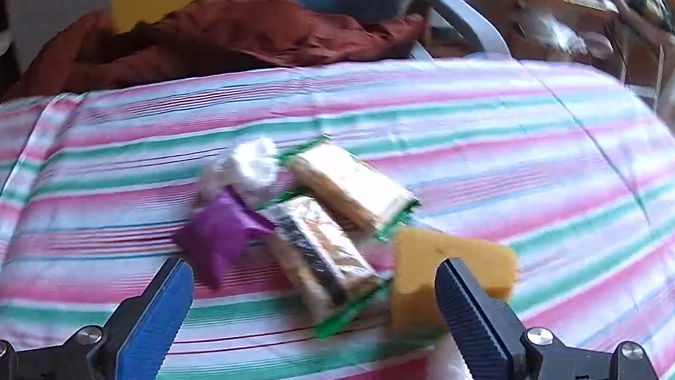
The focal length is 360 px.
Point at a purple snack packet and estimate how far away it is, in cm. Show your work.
Location: (215, 237)
Edges: (197, 212), (239, 254)
Apparent span = √((239 - 197)² + (254 - 212)²) = 59 px
Real span ≈ 4.2 cm
Distance = focal length · real span / apparent span = 360 · 4.2 / 59 = 25.6 cm
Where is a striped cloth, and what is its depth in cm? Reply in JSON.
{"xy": [545, 159], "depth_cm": 32.4}
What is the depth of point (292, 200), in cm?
26.8
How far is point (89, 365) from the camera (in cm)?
6.0
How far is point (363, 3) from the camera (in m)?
0.880
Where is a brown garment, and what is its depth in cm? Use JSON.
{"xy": [238, 29], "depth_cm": 50.1}
